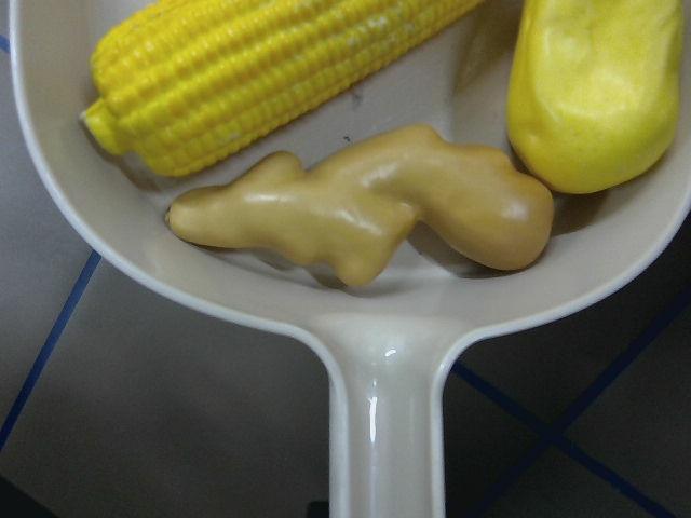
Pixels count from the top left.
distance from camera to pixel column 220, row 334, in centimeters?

About 43.4 cm

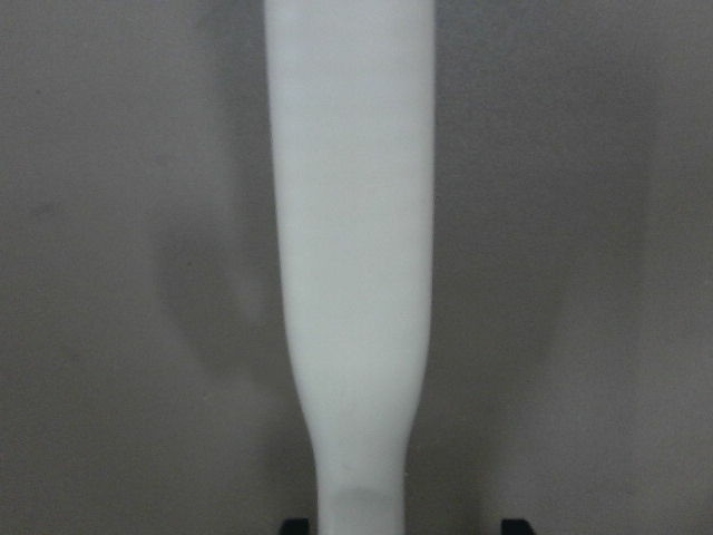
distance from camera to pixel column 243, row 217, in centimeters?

About 18.7 cm

